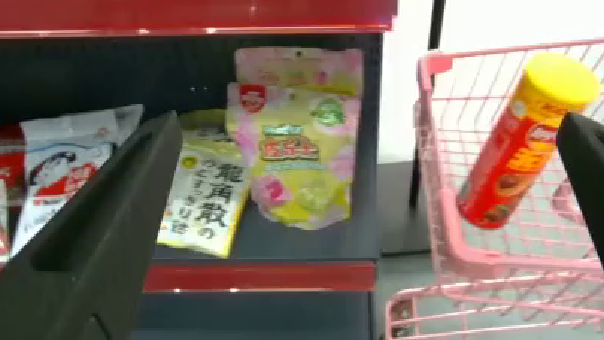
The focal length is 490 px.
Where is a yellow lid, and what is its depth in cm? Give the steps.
Pixel: (561, 78)
Edge pixels: (530, 59), (594, 99)
Apparent size = √((594 - 530)² + (99 - 59)²) = 75 px
Actual size ≈ 6.6 cm
Distance from the camera = focal length × actual size / apparent size = 490 × 6.6 / 75 = 43.1 cm
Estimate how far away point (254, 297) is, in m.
1.022
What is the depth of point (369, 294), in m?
1.023
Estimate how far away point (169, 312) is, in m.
1.009
